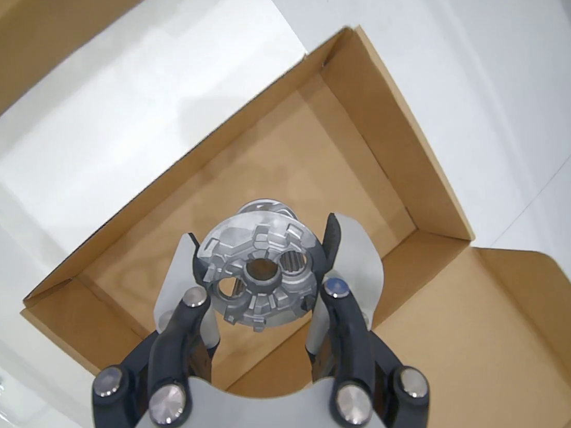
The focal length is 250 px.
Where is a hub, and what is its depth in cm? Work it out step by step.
Pixel: (259, 272)
Opposite edges: (226, 220), (297, 317)
Apparent size = sqrt((297 - 226)^2 + (317 - 220)^2) = 120 px
Real size ≈ 5.6 cm
Depth = focal length * real size / apparent size = 250 * 5.6 / 120 = 11.7 cm
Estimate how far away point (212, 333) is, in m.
0.092
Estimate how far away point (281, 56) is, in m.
0.229
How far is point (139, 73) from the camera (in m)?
0.213
